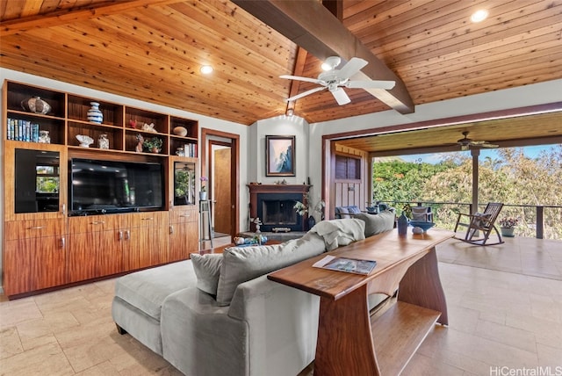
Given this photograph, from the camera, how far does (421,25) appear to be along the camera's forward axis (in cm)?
318

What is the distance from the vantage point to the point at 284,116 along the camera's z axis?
5.71 metres

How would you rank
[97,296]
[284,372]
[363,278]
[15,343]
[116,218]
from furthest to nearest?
[116,218] → [97,296] → [15,343] → [284,372] → [363,278]

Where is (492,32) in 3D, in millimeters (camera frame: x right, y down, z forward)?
(2409, -1768, 3102)

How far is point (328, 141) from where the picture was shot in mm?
5785

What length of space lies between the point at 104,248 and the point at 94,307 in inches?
36.6

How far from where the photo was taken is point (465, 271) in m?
3.85

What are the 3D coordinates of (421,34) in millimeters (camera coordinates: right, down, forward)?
(1700, -1860, 3301)

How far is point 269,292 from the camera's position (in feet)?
4.82

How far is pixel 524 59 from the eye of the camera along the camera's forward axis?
3355 mm

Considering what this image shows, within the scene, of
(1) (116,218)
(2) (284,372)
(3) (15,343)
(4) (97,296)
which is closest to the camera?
(2) (284,372)

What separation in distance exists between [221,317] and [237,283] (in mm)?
192

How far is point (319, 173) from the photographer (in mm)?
5773

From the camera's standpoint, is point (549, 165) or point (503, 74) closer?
point (503, 74)

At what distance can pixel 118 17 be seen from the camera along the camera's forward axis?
9.24 ft

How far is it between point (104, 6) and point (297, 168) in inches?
159

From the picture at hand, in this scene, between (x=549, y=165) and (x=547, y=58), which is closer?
(x=547, y=58)

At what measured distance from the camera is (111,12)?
2.64 metres

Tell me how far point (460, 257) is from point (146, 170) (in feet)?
17.2

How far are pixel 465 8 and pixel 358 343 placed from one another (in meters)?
3.41

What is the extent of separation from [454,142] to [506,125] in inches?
75.5

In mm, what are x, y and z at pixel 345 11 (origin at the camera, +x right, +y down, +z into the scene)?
(755, -2059, 3180)

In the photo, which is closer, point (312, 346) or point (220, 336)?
point (220, 336)
